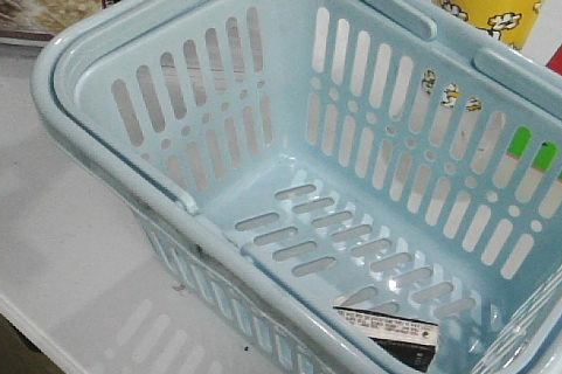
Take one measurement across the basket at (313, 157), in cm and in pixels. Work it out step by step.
Real size ≈ 25.6 cm
Edge pixels: (215, 309), (463, 24)
Size in the image = √((463 - 215)² + (309 - 24)²) = 378 px
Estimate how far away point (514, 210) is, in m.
0.412
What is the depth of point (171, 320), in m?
0.440
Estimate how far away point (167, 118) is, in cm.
40.1
